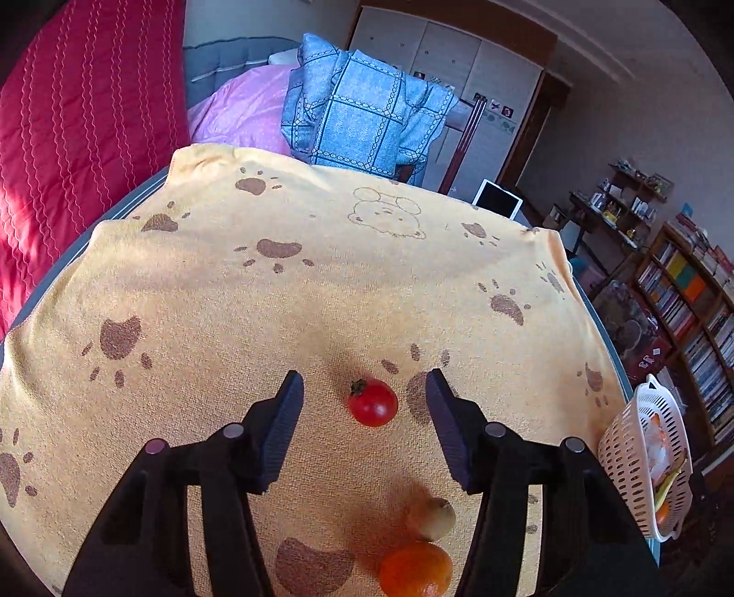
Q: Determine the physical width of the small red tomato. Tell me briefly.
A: 0.03 m or so.
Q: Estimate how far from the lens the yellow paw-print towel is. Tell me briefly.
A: 0.21 m, roughly.
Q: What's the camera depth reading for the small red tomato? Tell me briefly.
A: Around 0.16 m.
